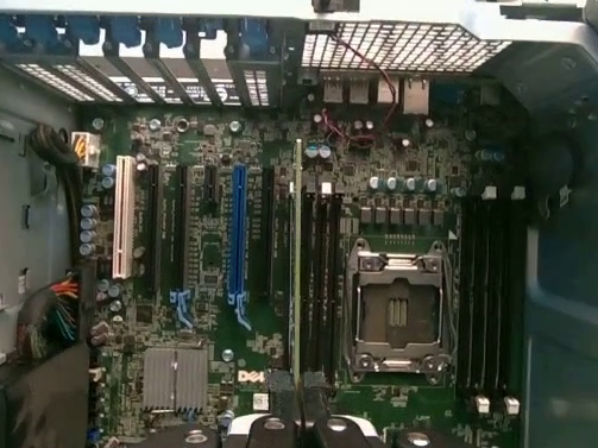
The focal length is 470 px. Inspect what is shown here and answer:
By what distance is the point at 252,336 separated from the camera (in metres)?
0.339

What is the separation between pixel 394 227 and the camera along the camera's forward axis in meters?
0.341

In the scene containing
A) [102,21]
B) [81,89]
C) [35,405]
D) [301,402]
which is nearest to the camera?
[301,402]

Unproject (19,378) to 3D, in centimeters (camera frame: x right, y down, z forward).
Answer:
(-14.2, 7.9, 23.1)

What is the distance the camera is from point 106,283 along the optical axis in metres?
0.326

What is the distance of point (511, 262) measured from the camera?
13.59 inches

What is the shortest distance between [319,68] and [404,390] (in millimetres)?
234

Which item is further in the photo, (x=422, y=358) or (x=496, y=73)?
(x=422, y=358)

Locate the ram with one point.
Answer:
[297, 260]

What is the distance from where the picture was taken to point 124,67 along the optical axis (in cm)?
24.4

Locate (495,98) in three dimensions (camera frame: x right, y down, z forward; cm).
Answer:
(13.3, -8.6, 32.1)

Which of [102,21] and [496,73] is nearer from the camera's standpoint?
[102,21]

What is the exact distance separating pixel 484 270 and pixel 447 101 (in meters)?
0.124

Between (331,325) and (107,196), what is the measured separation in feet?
0.606

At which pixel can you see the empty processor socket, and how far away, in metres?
(397, 313), 0.340 metres

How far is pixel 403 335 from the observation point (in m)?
0.341

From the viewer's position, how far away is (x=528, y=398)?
1.119 ft

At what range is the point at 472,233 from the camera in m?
0.343

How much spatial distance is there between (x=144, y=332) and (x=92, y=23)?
0.700ft
